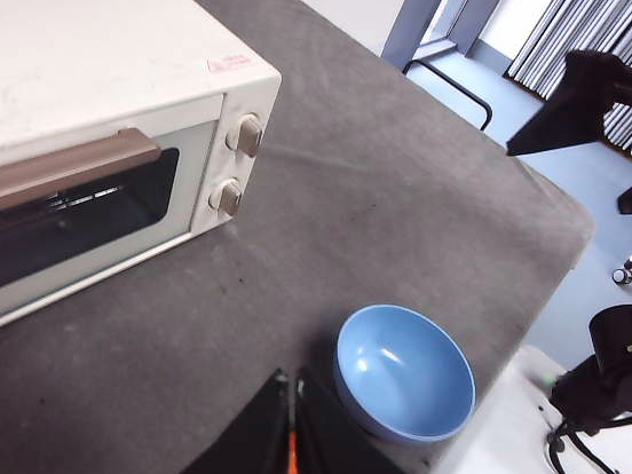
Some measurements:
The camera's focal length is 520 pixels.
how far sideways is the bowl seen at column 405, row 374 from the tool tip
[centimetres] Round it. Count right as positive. 11
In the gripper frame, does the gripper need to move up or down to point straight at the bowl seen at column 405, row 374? down
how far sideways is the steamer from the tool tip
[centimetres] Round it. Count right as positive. -14
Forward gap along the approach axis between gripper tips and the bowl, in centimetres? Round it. 33
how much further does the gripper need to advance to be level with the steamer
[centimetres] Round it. 24
